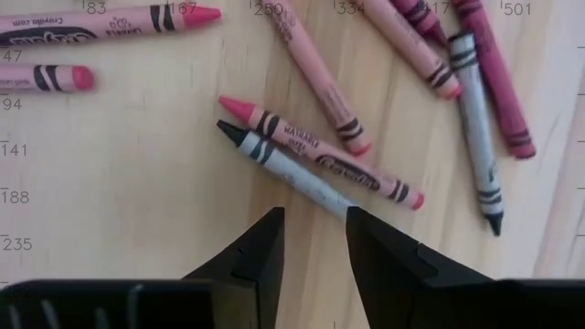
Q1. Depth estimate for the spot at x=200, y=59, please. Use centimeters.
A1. 10.9

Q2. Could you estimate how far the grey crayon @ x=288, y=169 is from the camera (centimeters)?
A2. 11.5

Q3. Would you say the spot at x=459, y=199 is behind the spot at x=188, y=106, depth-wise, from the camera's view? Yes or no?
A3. yes

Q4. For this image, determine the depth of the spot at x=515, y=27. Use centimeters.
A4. 12.7

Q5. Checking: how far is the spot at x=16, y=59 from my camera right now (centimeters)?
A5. 9.8

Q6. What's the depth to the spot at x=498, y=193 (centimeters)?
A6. 13.0

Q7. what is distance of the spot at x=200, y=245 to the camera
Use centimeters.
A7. 11.8

